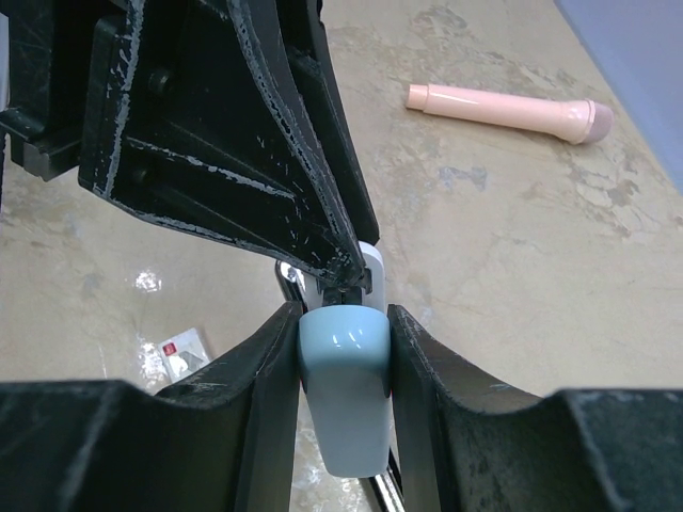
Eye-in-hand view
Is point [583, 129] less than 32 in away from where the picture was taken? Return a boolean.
True
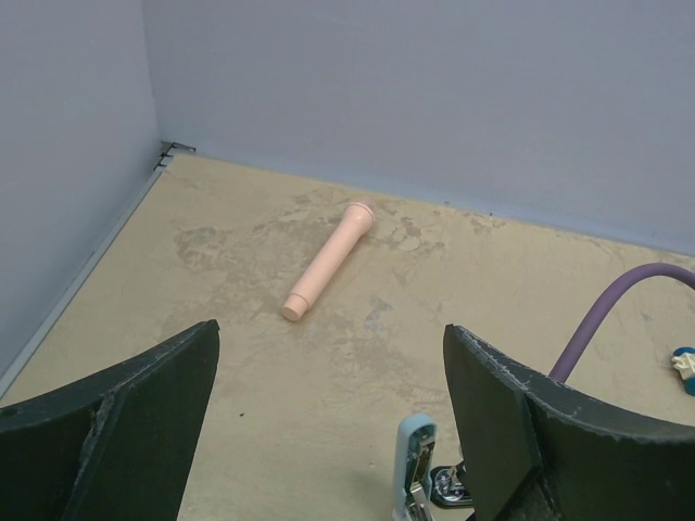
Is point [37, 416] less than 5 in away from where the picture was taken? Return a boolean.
True
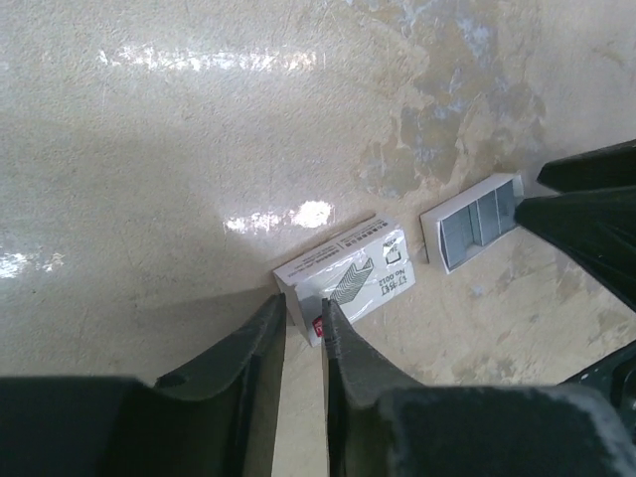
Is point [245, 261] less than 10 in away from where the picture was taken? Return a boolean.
True
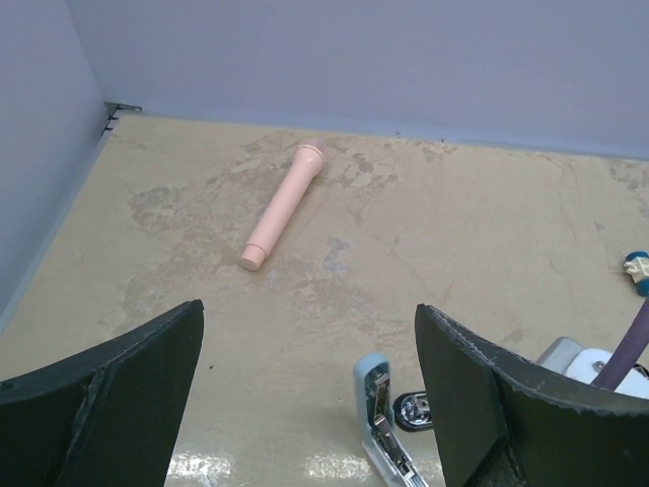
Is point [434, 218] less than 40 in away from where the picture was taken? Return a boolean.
True
